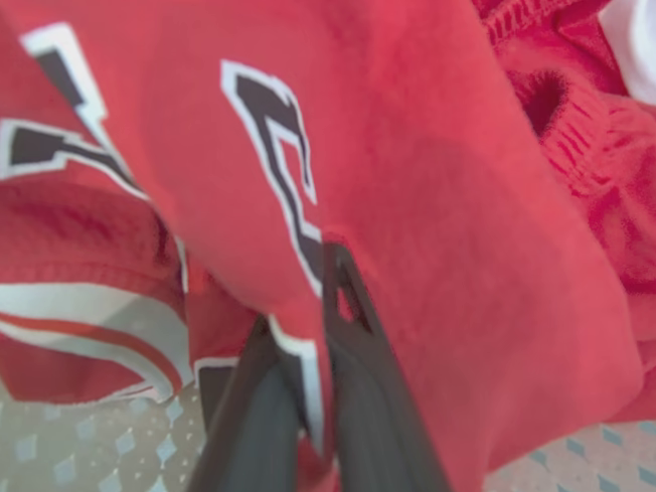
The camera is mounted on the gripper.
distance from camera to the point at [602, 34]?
~146 millimetres

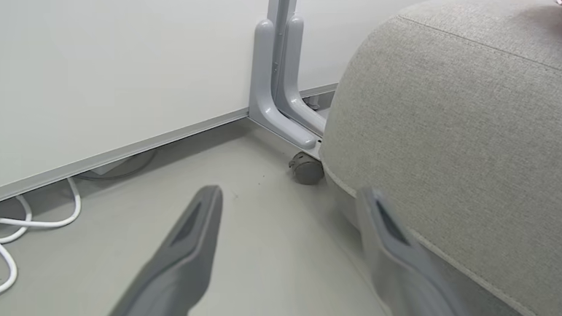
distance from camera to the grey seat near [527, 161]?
~295 millimetres

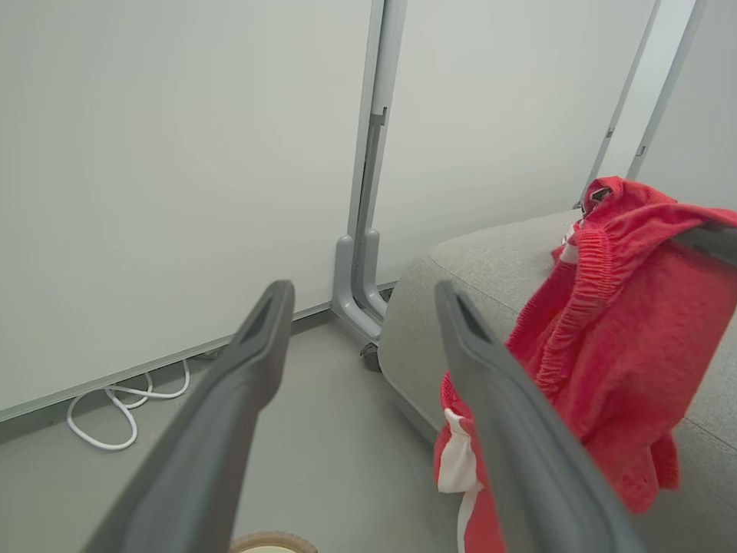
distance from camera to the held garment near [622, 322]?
~188 millimetres

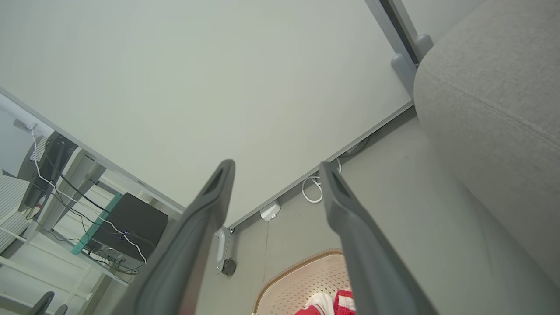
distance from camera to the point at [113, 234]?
~1559 millimetres

